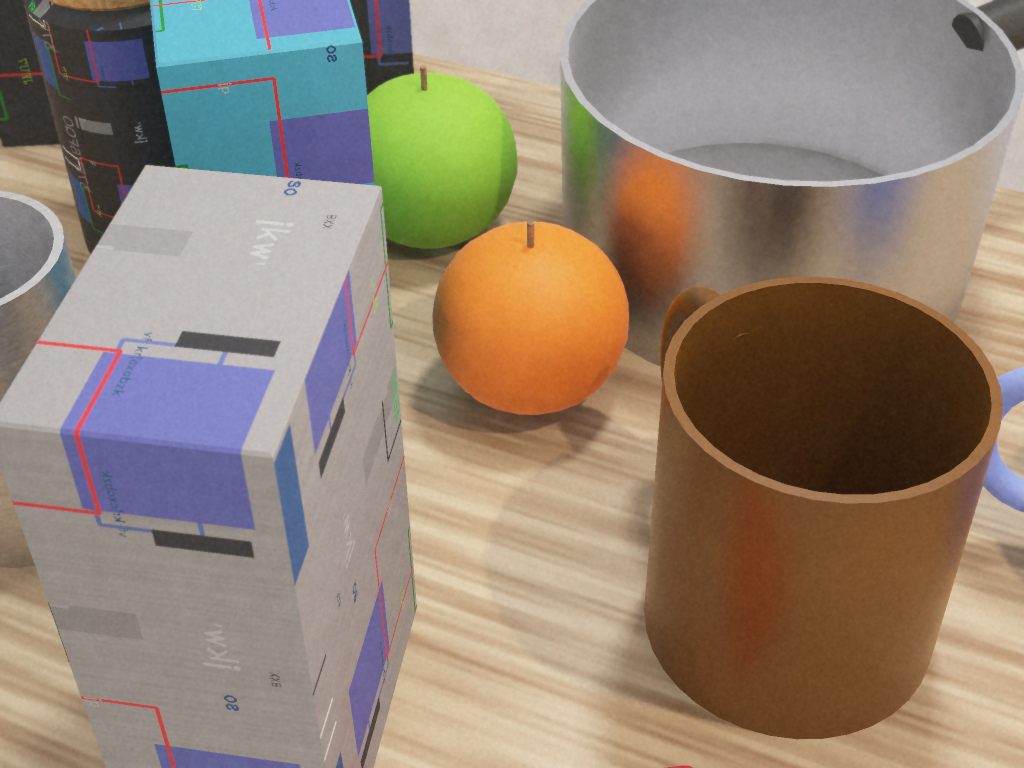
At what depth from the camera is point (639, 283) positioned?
0.545m

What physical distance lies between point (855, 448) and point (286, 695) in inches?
8.29

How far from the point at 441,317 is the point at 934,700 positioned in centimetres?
20.7

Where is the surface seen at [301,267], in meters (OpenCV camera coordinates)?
(-0.049, -0.027, 0.342)

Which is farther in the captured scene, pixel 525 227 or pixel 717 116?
pixel 717 116

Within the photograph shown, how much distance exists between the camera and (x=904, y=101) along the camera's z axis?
24.48 inches

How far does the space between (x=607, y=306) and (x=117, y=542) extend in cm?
23.1

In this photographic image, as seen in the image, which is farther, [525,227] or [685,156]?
[685,156]

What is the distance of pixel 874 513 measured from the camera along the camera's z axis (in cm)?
37.4

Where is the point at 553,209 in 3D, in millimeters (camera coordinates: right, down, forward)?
(18, -76, 640)

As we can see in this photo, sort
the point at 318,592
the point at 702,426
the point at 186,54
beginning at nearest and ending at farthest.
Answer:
the point at 318,592, the point at 186,54, the point at 702,426

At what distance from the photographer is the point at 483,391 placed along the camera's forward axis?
0.519m

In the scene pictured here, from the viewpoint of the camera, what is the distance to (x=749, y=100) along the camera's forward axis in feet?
2.148

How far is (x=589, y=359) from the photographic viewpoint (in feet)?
1.672

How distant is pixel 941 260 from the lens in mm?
531

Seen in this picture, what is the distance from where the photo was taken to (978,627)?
47.1 centimetres

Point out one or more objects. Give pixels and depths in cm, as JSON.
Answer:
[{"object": "mug", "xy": [796, 564], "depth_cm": 39.0}]

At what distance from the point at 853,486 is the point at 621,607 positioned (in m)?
0.086
